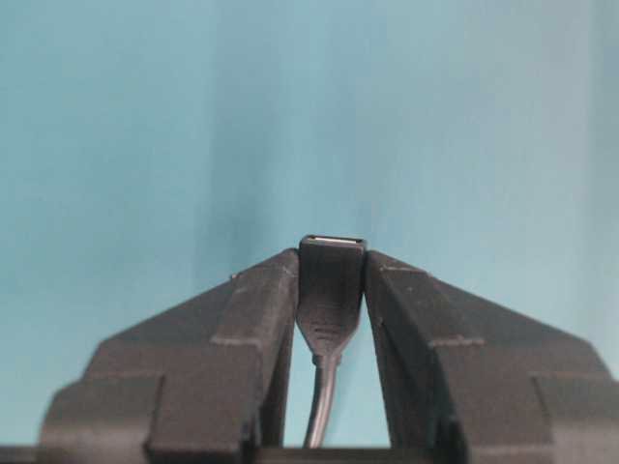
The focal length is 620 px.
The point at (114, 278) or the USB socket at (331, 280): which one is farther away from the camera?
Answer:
the point at (114, 278)
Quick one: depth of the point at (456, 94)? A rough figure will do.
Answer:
21 cm
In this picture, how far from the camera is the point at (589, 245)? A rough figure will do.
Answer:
21 cm
